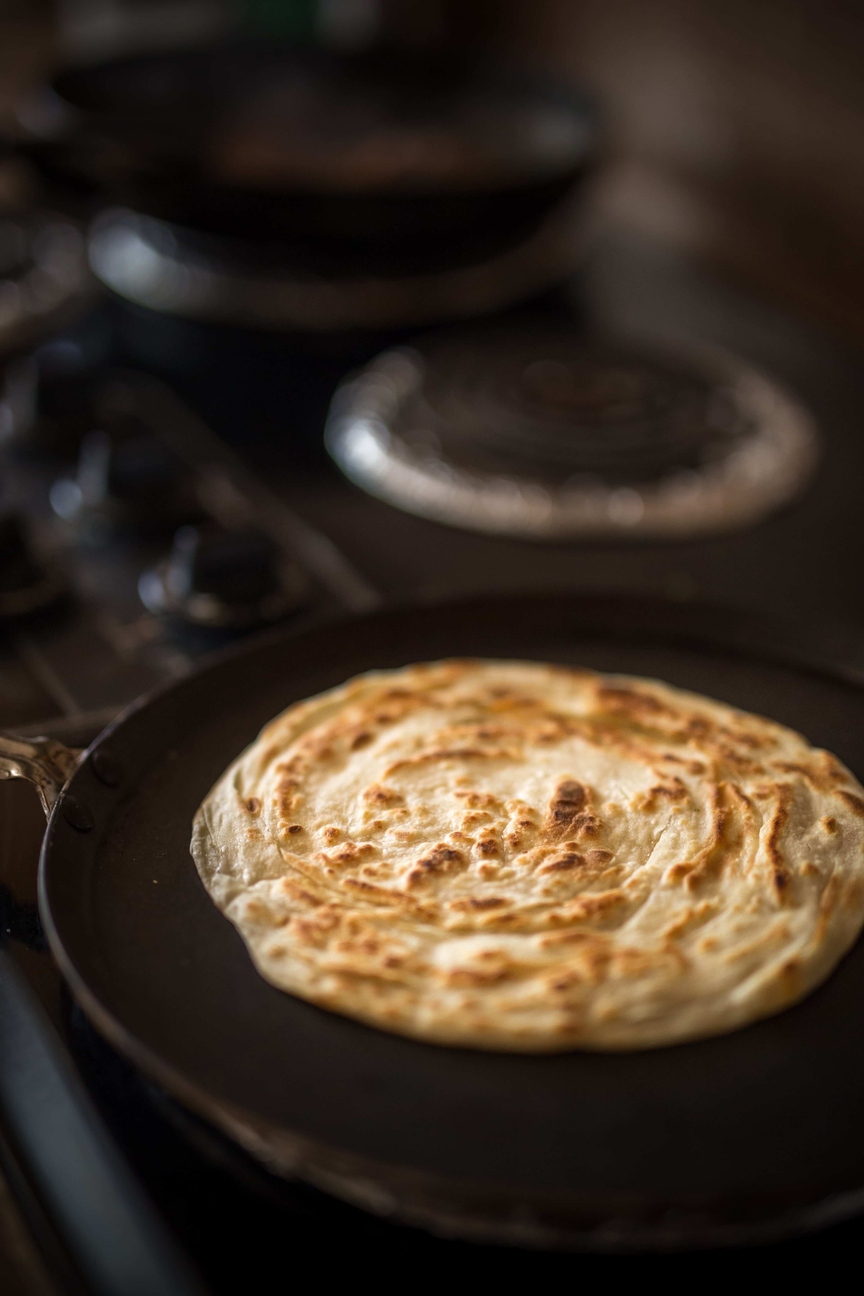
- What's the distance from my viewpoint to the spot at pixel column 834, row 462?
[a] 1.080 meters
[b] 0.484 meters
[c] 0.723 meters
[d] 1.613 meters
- [c]
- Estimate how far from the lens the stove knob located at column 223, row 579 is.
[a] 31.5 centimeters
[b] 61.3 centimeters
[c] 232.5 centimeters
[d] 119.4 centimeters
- [b]
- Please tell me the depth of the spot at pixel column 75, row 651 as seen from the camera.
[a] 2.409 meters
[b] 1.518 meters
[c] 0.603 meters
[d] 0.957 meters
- [c]
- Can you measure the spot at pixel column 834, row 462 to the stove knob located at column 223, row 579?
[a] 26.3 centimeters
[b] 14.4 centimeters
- [a]
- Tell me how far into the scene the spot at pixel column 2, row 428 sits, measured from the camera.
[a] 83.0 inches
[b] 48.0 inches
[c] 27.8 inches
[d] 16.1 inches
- [c]
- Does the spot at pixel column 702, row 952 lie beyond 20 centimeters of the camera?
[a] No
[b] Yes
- [b]
